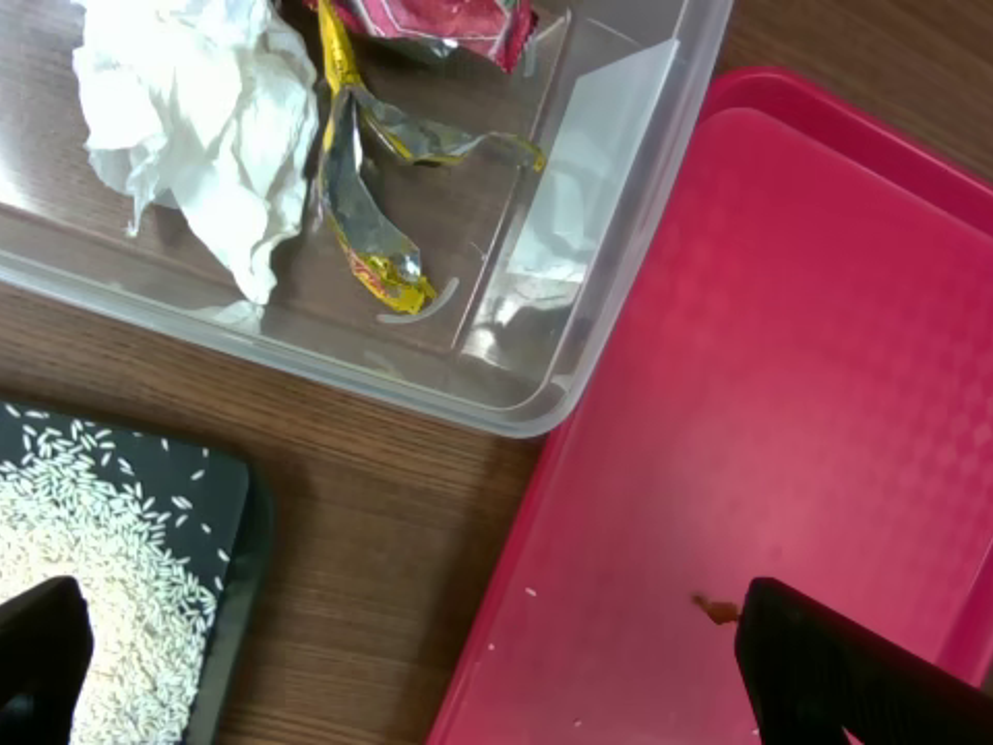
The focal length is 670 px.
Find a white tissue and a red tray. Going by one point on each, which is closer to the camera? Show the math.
White tissue: pixel (195, 71), depth ≈ 22.5 cm
Red tray: pixel (820, 435), depth ≈ 33.8 cm
Comparison: 22.5 < 33.8
Closer: white tissue
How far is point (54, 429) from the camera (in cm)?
25.4
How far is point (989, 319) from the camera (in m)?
0.35
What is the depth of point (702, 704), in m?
0.35
